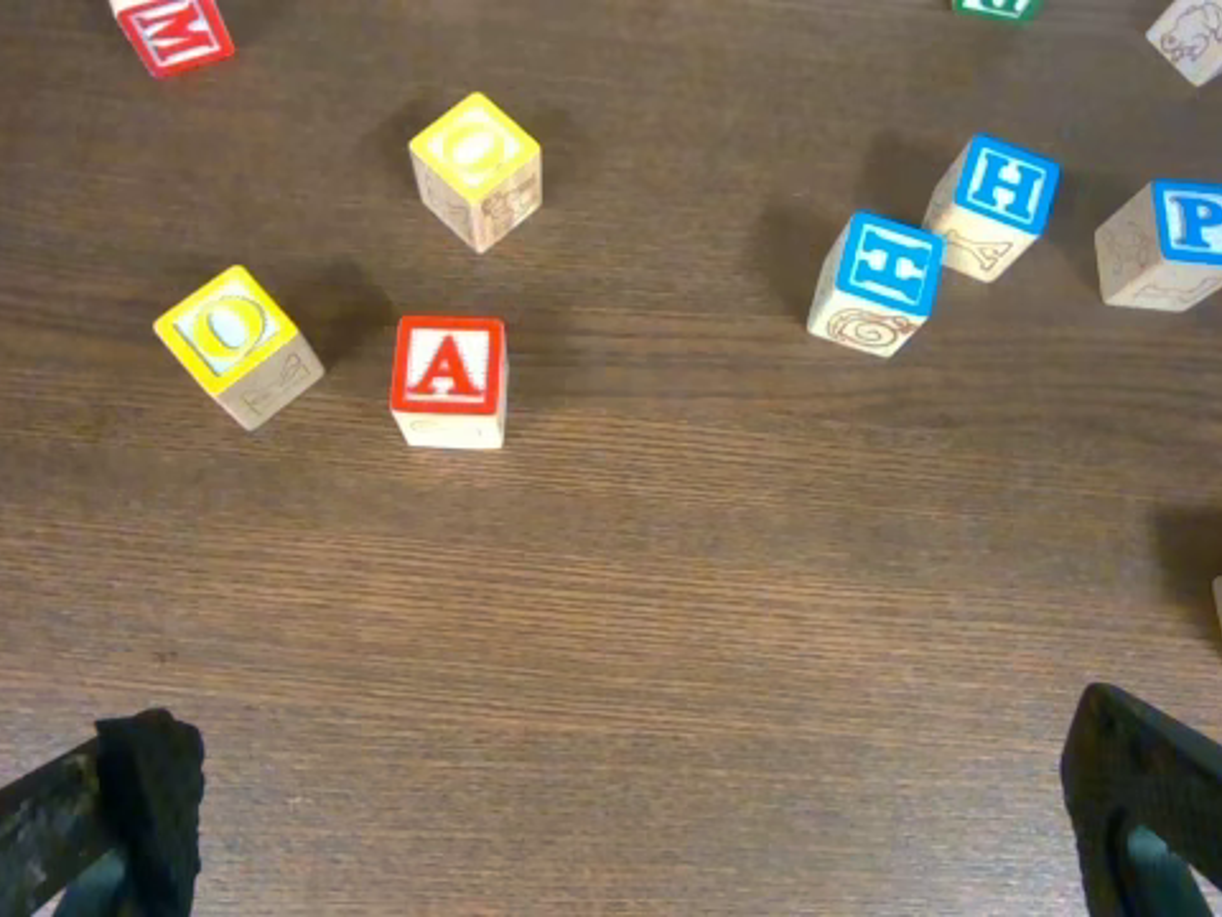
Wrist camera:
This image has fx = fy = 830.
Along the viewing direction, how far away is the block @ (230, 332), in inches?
9 inches
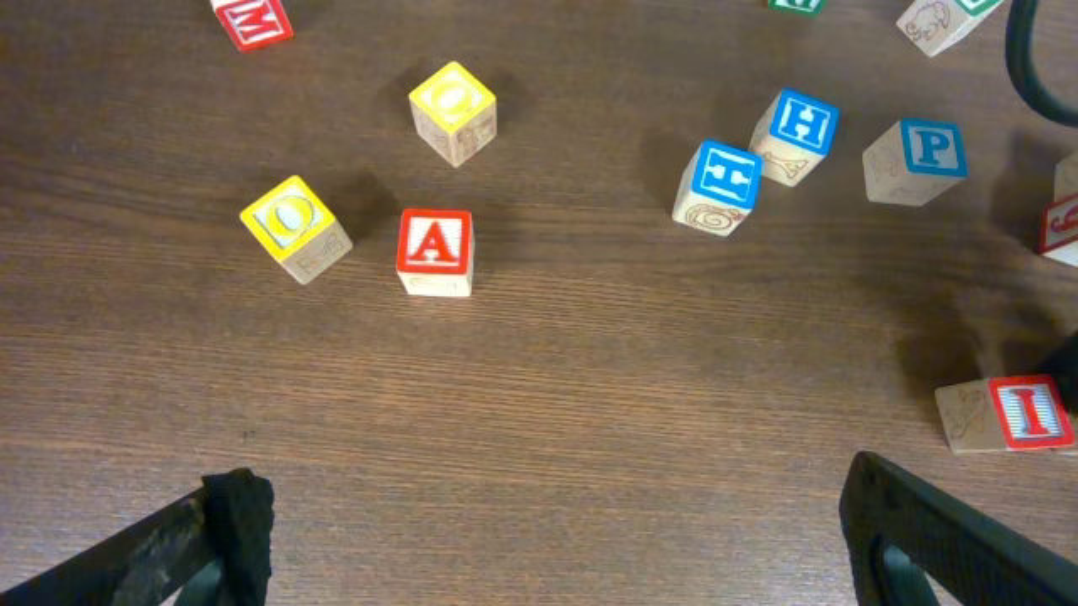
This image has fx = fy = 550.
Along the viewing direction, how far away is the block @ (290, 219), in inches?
9 inches
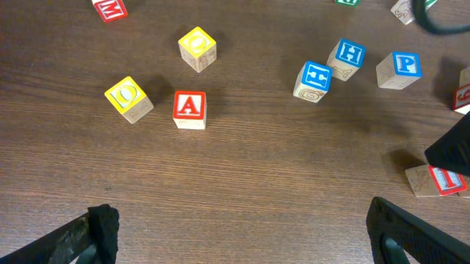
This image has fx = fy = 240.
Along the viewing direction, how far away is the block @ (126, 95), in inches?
9 inches
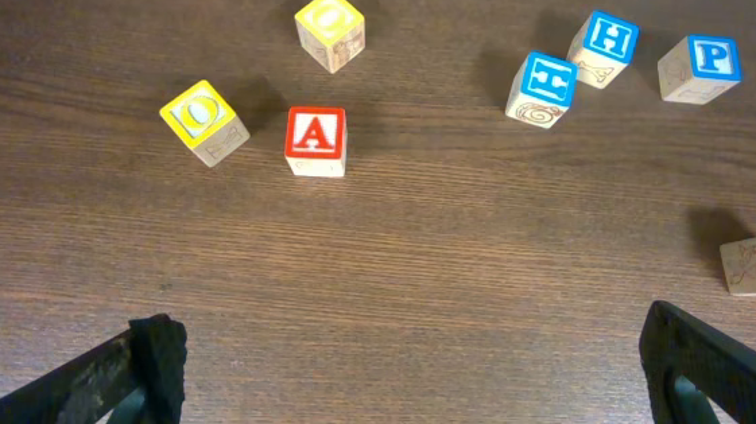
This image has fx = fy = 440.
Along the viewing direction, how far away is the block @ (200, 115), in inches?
9 inches
